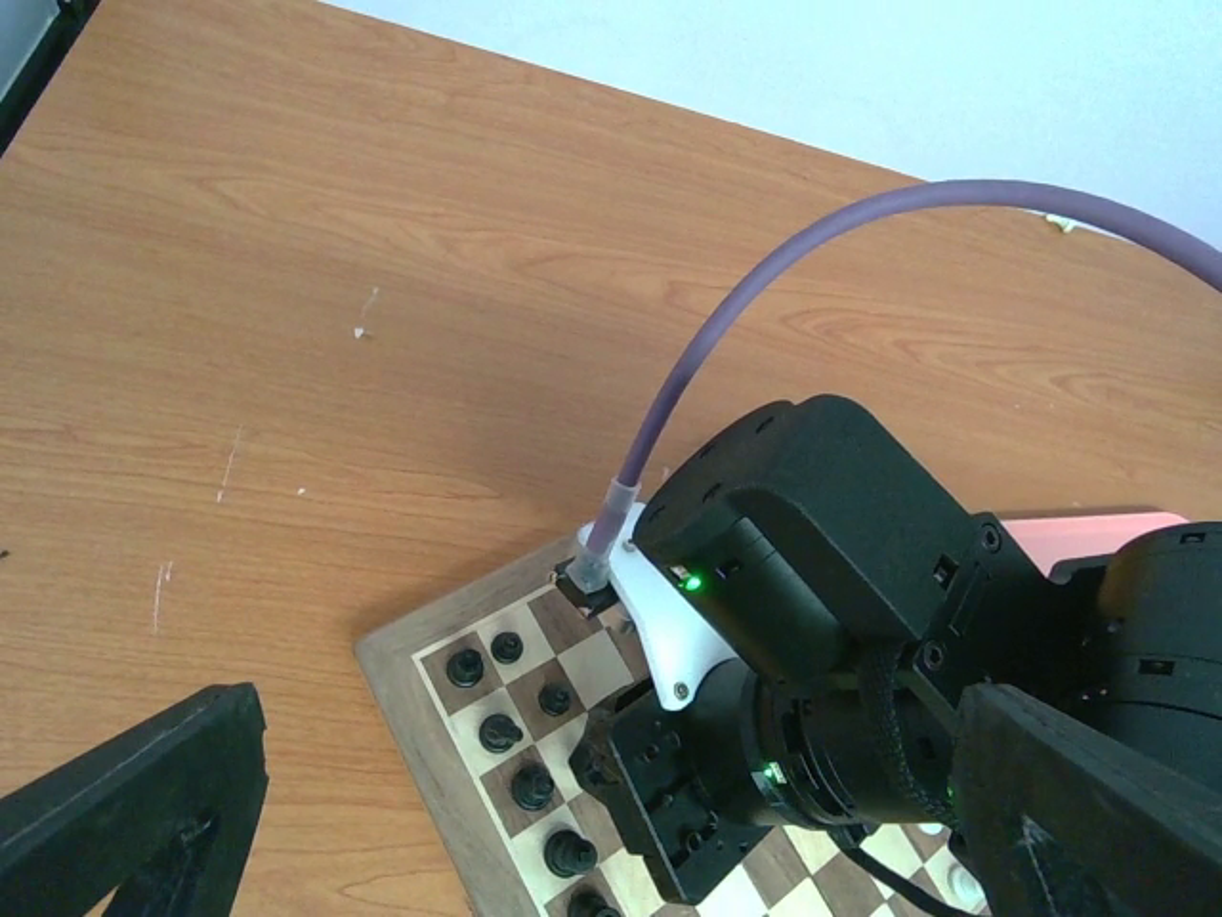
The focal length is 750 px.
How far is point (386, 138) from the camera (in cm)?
51.9
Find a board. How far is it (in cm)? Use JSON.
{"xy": [795, 874], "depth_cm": 36.0}
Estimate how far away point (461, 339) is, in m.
0.467
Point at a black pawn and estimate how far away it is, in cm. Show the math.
Location: (569, 854)
Edges: (545, 853), (596, 853)
Size in pixels = 596 - 545 = 51 px
Real size: about 2.3 cm
Depth = focal length * real size / size in pixels = 750 * 2.3 / 51 = 33.8 cm
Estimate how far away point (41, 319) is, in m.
0.400
